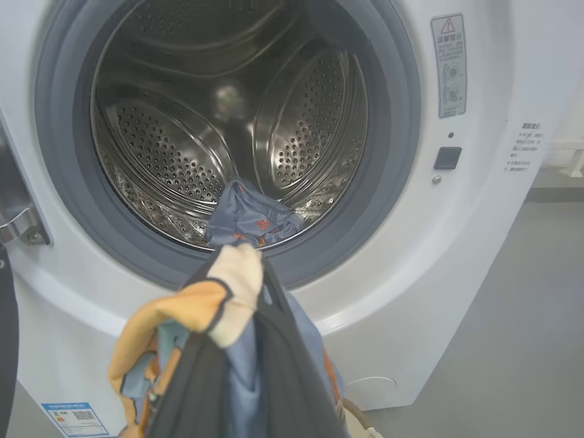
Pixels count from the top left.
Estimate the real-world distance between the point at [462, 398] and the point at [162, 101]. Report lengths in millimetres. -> 766 mm
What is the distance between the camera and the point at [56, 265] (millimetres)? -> 274 mm
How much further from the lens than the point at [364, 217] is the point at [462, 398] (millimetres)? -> 252 mm
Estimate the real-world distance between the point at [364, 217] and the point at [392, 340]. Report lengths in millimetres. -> 196 mm
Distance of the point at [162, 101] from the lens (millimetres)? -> 506 mm
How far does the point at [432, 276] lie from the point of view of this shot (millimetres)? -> 367 mm
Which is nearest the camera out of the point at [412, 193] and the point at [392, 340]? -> the point at [412, 193]
